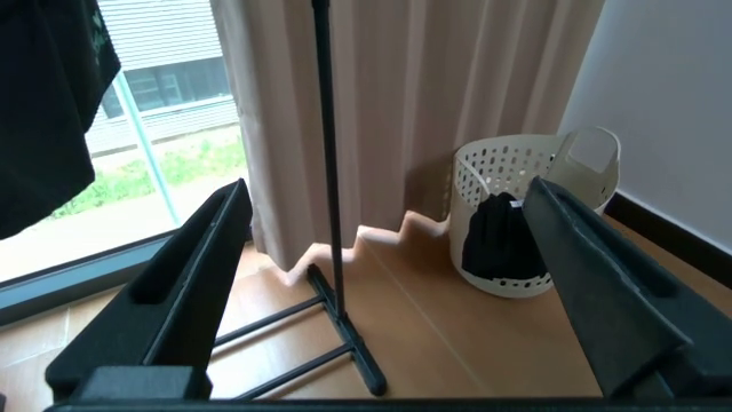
### Can you measure the spot at column 122, row 221 to the spot at column 657, row 97, in inches?
approx. 61.8 inches

### the depth at the spot at column 665, row 222, in inches?
approx. 45.1 inches

### Where along the depth axis is the spot at column 286, row 292, counting from the camera, in inches?
approx. 40.0 inches

